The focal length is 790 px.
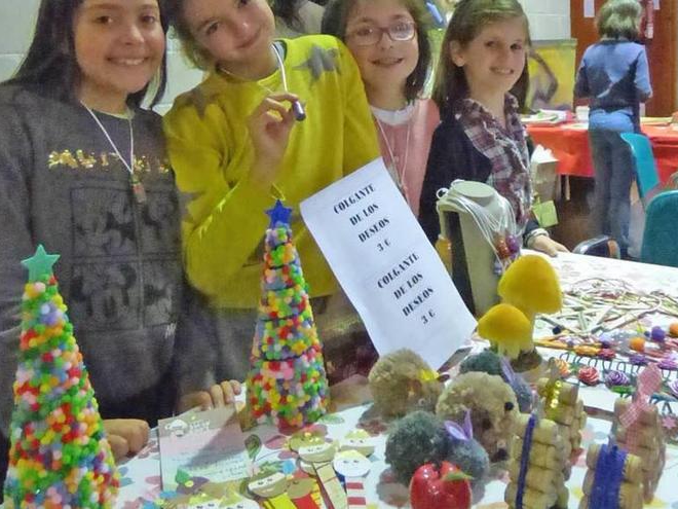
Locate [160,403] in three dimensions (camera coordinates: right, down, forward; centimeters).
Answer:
(-19, 16, 86)

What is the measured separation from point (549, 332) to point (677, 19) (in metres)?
4.10

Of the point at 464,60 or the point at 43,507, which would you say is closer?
the point at 43,507

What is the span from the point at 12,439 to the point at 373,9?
671mm

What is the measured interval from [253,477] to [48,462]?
18 cm

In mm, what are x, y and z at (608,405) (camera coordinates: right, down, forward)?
(294, 165, 856)

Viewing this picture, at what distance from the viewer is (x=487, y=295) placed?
1072 mm

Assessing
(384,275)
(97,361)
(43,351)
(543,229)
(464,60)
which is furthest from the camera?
(543,229)

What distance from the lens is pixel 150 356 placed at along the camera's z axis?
829 mm

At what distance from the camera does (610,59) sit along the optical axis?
345cm

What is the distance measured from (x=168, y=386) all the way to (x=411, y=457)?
0.30m

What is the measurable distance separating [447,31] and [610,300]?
482 mm

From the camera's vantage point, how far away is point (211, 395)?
34.7 inches

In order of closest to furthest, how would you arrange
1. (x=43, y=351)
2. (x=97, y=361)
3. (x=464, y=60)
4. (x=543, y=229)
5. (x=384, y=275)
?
(x=43, y=351), (x=97, y=361), (x=384, y=275), (x=464, y=60), (x=543, y=229)

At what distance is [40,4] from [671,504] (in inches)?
27.8

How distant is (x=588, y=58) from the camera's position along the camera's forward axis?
348cm

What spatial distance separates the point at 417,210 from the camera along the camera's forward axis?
1.13m

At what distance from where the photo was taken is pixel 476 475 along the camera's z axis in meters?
0.70

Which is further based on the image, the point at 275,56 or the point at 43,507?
the point at 275,56

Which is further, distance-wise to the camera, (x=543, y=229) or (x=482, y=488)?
(x=543, y=229)

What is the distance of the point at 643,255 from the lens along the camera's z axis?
176cm

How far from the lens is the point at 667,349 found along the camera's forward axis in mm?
1012

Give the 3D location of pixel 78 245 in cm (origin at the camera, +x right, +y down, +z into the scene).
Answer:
(-24, -1, 74)
